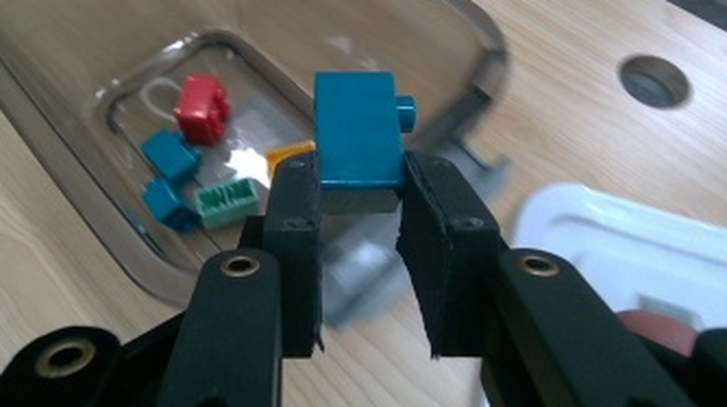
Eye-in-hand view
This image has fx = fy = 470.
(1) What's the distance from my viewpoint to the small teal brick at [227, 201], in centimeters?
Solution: roughly 26.0 centimeters
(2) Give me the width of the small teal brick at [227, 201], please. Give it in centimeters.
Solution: roughly 3.3 centimeters
